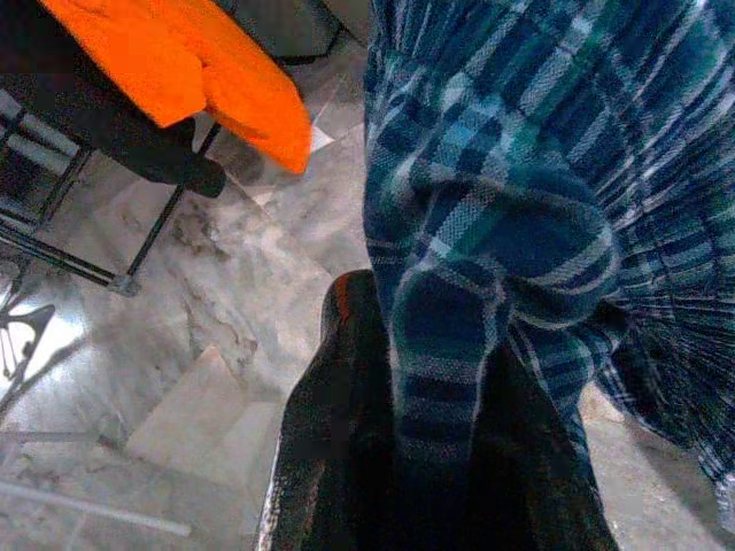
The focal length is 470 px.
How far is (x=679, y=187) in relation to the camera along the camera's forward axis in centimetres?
8.5

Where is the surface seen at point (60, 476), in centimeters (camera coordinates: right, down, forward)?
(-75.5, 49.0, 112.8)

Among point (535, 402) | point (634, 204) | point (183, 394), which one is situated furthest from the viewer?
point (183, 394)

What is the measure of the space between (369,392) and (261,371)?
0.945 meters

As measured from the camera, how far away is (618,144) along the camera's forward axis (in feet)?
0.240

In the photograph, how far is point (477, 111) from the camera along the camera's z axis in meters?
0.065

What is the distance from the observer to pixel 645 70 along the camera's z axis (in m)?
0.068

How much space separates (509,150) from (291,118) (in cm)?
102.1

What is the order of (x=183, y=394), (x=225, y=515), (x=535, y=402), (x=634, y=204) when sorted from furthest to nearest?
(x=183, y=394) → (x=225, y=515) → (x=634, y=204) → (x=535, y=402)

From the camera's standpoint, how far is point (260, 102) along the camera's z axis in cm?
92.0

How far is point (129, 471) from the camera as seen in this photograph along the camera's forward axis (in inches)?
40.45

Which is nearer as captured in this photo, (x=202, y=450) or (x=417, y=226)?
(x=417, y=226)

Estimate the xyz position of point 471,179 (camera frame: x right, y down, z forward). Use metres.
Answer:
(0.013, -0.012, 0.061)

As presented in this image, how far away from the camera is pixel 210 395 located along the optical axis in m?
1.000

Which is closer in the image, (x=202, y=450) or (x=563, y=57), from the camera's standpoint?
(x=563, y=57)

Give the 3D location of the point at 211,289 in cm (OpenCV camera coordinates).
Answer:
(-38.5, 3.6, 112.3)

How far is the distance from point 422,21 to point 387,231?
0.111 ft

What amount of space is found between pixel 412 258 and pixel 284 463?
1.20 inches

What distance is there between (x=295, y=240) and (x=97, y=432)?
2.223ft

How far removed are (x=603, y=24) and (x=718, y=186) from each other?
0.040 metres

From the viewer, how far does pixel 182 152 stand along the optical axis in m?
0.821

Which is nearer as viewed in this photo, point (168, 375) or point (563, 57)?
point (563, 57)

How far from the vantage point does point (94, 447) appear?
1.109 meters
